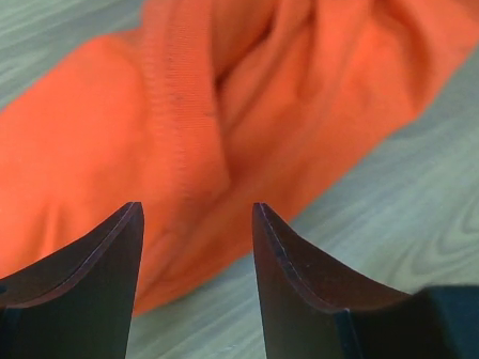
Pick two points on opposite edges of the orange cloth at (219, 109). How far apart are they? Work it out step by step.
Actual span ~ 12.7 cm
Opposite edges: (142, 16), (301, 208)
Span in pixels = sqrt((301 - 142)**2 + (208 - 16)**2) = 249 px
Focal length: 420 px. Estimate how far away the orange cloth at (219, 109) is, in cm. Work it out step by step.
Depth = focal length * actual span / span in pixels = 420 * 12.7 / 249 = 21.4 cm
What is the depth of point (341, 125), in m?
0.23
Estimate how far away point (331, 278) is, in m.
0.08
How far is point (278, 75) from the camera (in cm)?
22.0
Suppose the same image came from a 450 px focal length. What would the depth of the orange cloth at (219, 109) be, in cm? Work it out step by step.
Depth = focal length * actual span / span in pixels = 450 * 12.7 / 249 = 23.0 cm
